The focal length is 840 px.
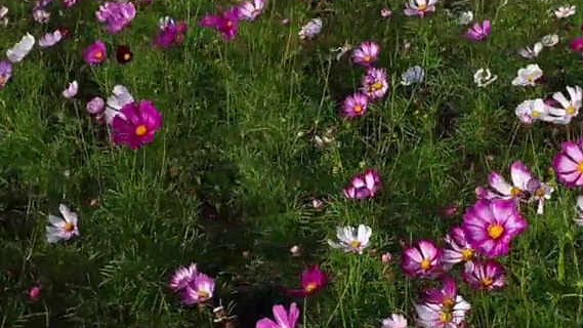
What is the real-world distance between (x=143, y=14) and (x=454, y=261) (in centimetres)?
193

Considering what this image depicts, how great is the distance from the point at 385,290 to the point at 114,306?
597 millimetres

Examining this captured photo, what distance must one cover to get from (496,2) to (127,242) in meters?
2.13

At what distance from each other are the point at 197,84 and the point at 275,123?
19.4 inches

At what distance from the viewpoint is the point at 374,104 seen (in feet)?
8.48

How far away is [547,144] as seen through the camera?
251cm

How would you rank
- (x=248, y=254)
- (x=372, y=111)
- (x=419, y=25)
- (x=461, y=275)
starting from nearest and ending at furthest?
(x=461, y=275), (x=248, y=254), (x=372, y=111), (x=419, y=25)

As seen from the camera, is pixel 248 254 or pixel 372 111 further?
pixel 372 111

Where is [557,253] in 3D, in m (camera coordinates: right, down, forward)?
(0.58, 0.20, 1.89)

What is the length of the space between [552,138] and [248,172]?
96 cm

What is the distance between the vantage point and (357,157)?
2350 mm

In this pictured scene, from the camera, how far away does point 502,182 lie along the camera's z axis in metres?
1.84

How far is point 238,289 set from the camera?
1.96 m

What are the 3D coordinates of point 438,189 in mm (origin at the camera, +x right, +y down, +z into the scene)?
(373, 64, 2187)

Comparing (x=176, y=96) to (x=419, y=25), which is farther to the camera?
(x=419, y=25)

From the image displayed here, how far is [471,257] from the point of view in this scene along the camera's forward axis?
165cm

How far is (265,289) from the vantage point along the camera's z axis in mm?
1992

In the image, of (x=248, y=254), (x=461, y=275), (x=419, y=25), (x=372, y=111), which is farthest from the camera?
(x=419, y=25)

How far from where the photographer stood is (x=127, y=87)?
8.78ft

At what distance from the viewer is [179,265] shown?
1.92 meters

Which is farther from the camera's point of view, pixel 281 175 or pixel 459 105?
pixel 459 105

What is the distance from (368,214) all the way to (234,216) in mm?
409

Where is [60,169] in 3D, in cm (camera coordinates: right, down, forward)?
(-62, 2, 221)
